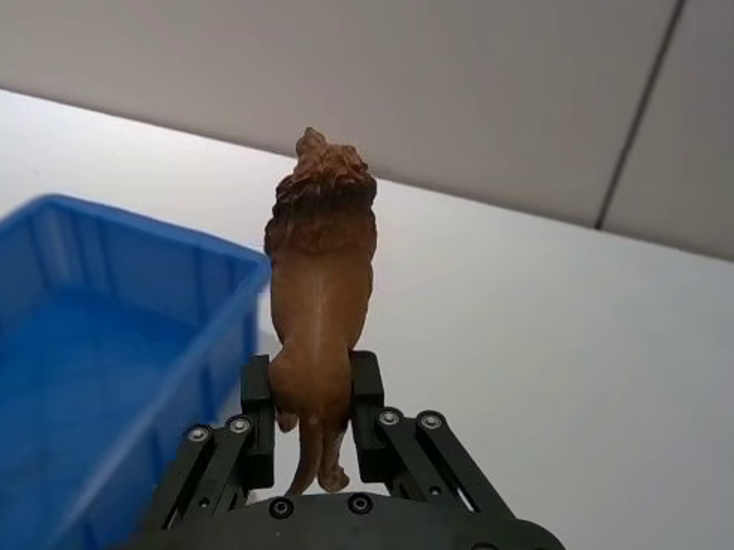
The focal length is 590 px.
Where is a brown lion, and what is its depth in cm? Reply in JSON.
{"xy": [325, 268], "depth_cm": 16.2}
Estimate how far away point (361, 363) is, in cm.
15.4
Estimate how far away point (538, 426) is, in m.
0.334
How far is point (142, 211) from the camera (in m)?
0.508
